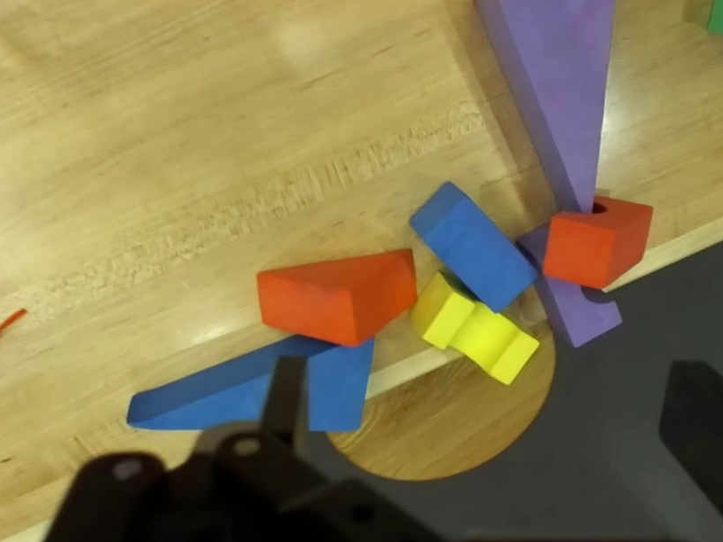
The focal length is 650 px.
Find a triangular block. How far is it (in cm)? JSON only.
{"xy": [336, 297], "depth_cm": 38.4}
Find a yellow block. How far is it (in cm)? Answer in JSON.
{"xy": [478, 330], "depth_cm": 42.3}
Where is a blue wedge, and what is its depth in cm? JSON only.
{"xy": [242, 392], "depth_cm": 40.8}
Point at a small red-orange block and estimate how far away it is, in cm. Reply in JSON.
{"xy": [599, 240], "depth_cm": 36.5}
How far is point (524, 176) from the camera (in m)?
0.422
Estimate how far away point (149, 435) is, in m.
0.446
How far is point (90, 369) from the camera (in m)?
0.420
